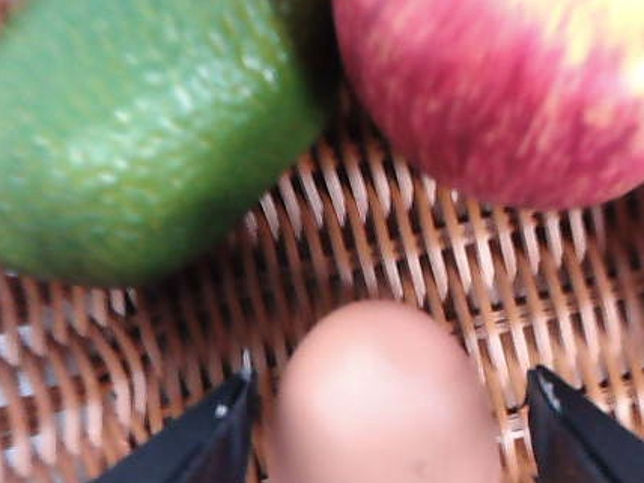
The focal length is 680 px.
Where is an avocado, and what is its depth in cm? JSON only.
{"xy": [160, 78], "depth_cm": 10.6}
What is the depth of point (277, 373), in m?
0.16
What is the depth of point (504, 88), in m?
0.09
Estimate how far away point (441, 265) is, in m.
0.15
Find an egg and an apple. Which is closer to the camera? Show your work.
Egg: pixel (384, 455), depth ≈ 11.7 cm
Apple: pixel (551, 26), depth ≈ 8.5 cm
Depths: 8.5 < 11.7
Closer to the camera: apple
